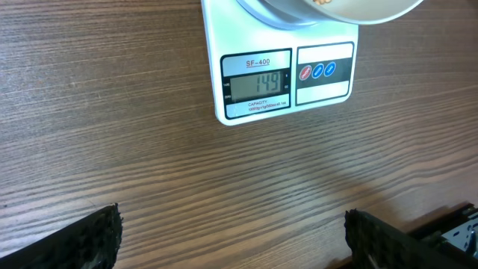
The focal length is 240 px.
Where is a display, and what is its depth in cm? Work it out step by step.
Position in the image: (261, 84)
Edge pixels: (254, 75), (258, 95)
Span in the image = √((258 - 254)² + (95 - 75)²) = 20 px
Physical span ≈ 1.8 cm
Depth = focal length · physical span / span in the image = 240 · 1.8 / 20 = 21.6 cm
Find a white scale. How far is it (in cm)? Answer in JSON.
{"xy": [282, 56], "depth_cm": 21.3}
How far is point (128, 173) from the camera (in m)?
0.209
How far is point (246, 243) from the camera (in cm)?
27.7
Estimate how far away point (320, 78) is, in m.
0.238
